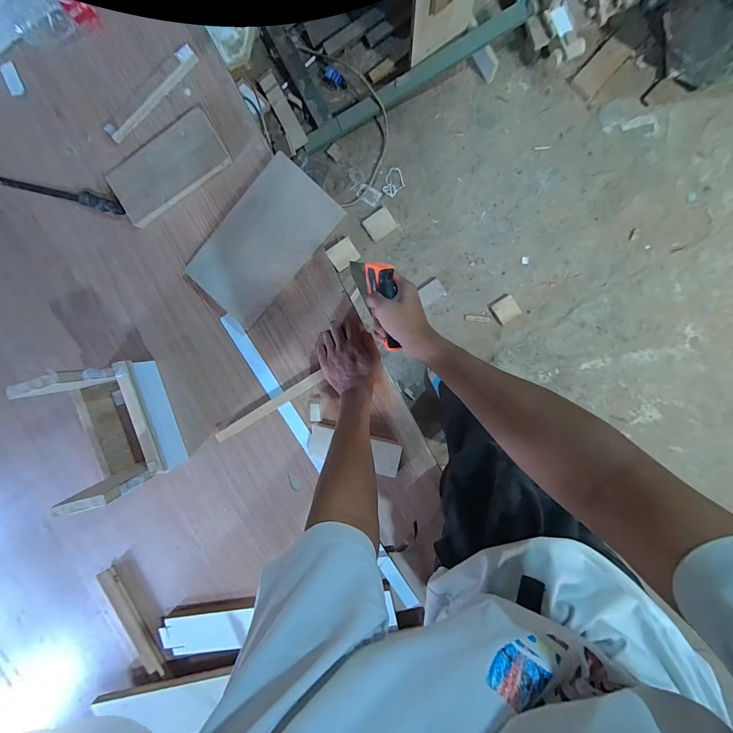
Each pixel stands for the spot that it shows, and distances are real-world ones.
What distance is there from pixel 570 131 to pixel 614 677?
1.467 metres

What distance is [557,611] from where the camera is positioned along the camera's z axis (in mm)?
359

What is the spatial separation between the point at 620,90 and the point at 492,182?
471 mm

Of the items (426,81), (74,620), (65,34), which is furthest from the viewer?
(426,81)

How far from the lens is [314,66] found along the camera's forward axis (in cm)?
118.0

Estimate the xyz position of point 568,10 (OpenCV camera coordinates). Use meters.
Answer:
(0.611, -1.077, 1.006)

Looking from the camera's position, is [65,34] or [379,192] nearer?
[65,34]

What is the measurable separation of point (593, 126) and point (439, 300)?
0.771 meters

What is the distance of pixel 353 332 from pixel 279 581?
1.192ft

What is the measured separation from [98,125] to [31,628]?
3.377 feet

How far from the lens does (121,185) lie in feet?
1.889

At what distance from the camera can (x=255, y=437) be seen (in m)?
0.621

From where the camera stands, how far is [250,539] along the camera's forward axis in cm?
64.5

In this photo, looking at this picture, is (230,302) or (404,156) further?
(404,156)

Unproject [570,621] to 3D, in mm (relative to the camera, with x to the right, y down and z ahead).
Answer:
(213, 266, 346)

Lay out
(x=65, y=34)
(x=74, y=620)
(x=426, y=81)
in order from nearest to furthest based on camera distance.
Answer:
(x=65, y=34) → (x=74, y=620) → (x=426, y=81)

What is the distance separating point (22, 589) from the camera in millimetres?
711

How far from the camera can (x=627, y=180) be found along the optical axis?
1.151 metres

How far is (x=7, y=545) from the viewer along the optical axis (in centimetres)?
71.7

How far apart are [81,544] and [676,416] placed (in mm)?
1818

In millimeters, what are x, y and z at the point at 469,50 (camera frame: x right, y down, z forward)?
(350, -1073, 1128)

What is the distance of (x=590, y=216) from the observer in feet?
3.911

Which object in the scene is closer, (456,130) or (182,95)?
(182,95)
